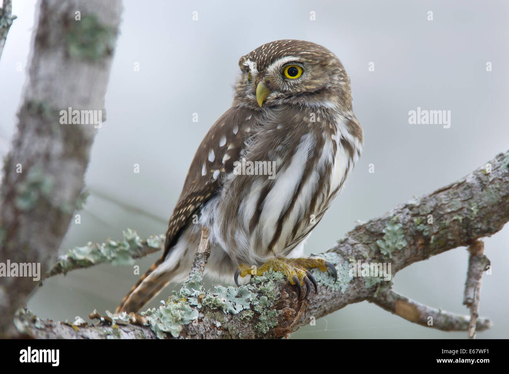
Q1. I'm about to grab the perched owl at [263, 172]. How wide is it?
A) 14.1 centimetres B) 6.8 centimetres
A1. B

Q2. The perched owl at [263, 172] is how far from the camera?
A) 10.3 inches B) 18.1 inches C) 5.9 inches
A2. A

